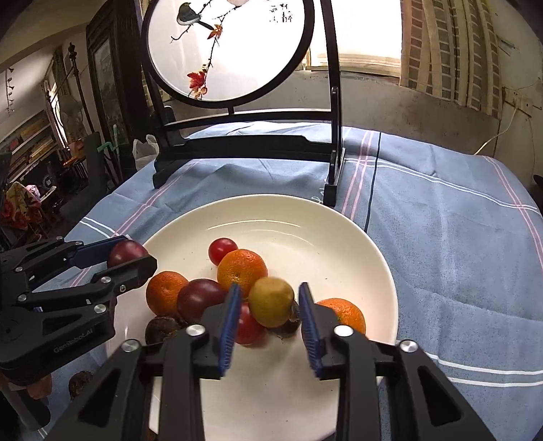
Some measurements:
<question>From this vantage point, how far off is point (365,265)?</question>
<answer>around 17.6 cm</answer>
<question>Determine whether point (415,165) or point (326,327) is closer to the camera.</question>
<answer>point (326,327)</answer>
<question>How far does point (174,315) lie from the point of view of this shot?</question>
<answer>around 15.8 cm</answer>
